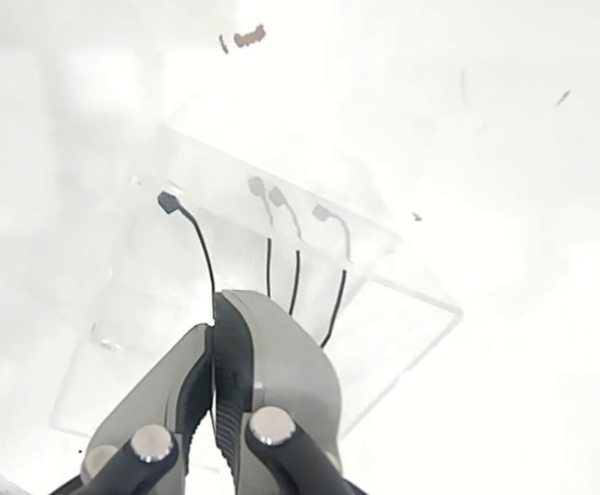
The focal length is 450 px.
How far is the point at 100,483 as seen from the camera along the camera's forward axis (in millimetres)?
68

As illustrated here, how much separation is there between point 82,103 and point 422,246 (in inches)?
4.66

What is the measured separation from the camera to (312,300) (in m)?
0.168

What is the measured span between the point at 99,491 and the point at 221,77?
0.358 ft

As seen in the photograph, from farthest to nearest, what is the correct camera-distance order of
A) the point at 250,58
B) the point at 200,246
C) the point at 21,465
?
the point at 21,465 → the point at 200,246 → the point at 250,58

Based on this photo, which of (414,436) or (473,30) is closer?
(473,30)

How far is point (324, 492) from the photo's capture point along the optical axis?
73 mm

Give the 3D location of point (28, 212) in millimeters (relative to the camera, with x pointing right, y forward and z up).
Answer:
(-89, 135, 12)

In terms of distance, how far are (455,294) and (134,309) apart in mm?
119

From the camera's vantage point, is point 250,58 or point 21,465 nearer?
point 250,58

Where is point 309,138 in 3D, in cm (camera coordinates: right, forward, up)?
(0.1, 14.2, 3.1)

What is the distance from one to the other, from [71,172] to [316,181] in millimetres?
77

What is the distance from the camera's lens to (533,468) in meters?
0.239

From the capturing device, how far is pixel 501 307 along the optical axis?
184 millimetres

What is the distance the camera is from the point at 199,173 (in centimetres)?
14.0

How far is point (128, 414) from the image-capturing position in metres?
0.086

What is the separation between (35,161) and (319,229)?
93 mm

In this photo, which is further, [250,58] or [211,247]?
[211,247]

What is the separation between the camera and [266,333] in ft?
0.342

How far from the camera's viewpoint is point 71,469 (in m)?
0.194

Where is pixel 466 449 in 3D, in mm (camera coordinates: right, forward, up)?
(80, 225, -101)

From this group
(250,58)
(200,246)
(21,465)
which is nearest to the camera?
(250,58)

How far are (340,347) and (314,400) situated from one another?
86 millimetres
